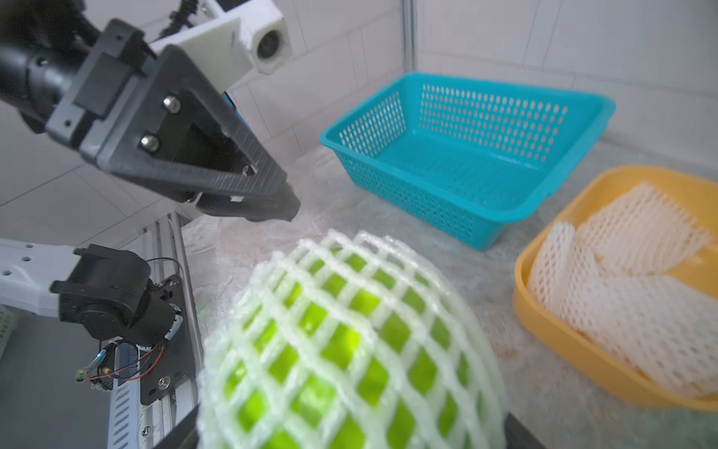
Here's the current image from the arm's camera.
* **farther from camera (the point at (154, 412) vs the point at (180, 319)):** The point at (180, 319)
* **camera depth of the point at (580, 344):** 21 cm
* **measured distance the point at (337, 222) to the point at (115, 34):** 36 cm
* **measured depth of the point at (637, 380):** 19 cm
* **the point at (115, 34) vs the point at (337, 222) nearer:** The point at (115, 34)
